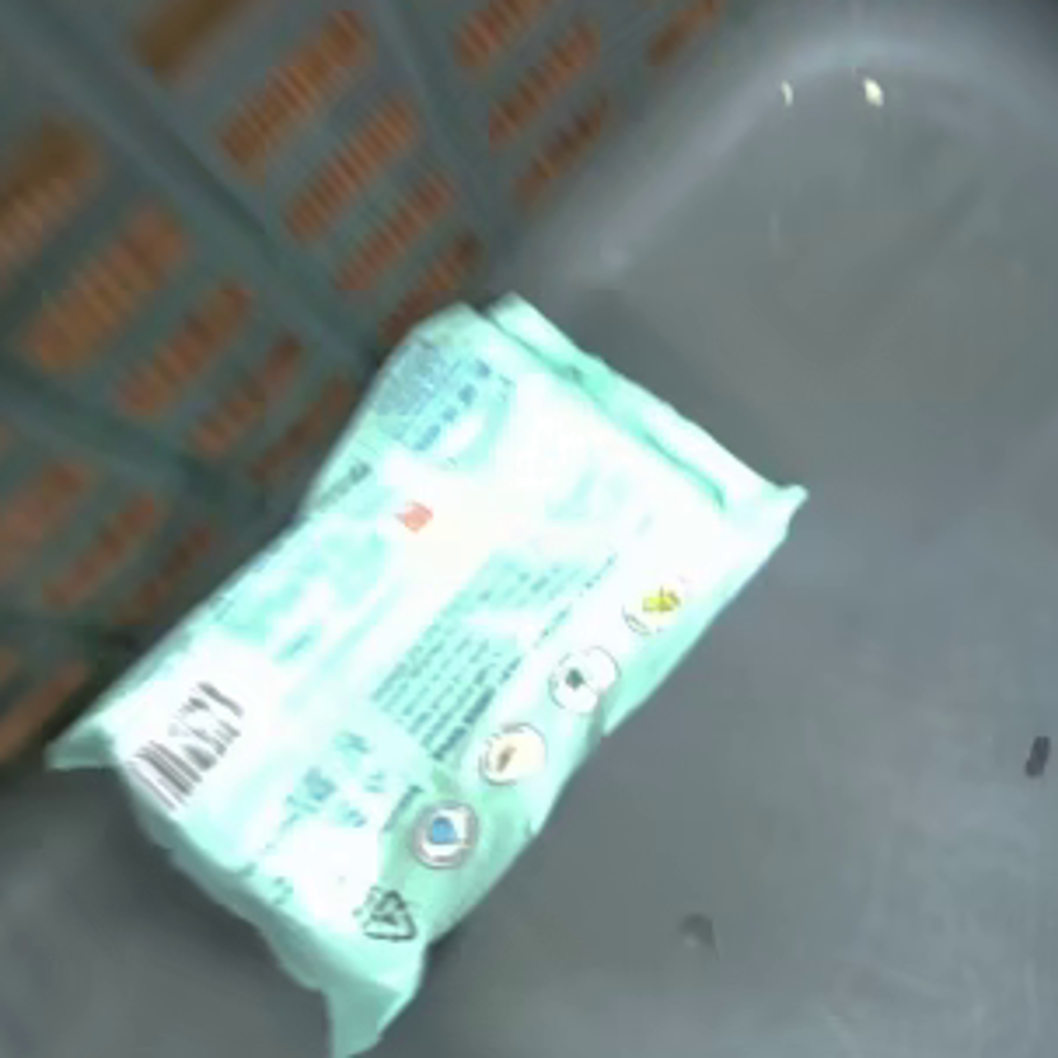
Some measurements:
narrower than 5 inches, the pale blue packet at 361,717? Yep.
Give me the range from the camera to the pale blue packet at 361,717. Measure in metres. 0.211 metres.
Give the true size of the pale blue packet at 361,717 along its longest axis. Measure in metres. 0.125 metres.
